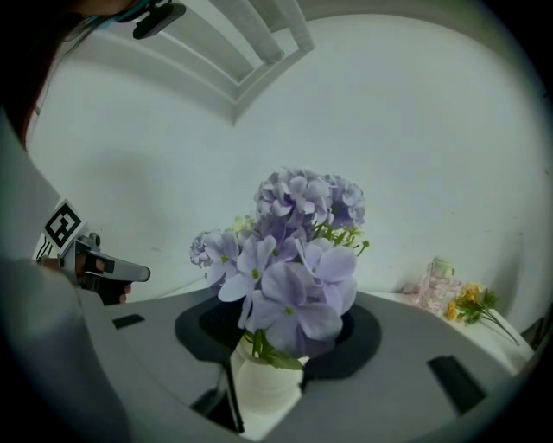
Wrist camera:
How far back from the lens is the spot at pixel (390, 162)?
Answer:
about 0.357 metres
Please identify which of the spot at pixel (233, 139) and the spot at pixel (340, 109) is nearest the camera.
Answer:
the spot at pixel (340, 109)
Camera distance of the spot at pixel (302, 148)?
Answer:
about 0.495 metres
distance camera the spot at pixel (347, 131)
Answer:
about 0.410 metres
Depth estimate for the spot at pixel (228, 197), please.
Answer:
about 0.677 metres
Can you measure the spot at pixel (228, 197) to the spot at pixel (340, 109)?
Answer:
about 0.672 metres
